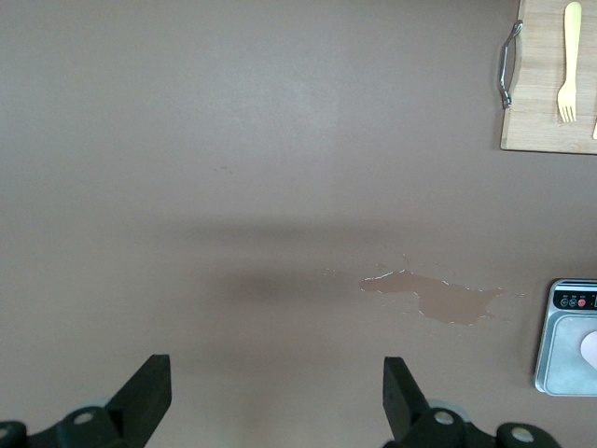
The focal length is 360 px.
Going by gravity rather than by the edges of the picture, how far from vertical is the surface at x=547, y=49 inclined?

86°

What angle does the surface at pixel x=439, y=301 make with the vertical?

90°

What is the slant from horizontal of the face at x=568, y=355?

1°

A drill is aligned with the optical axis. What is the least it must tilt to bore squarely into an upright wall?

79°

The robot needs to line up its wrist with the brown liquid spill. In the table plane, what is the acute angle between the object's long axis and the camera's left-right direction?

12°

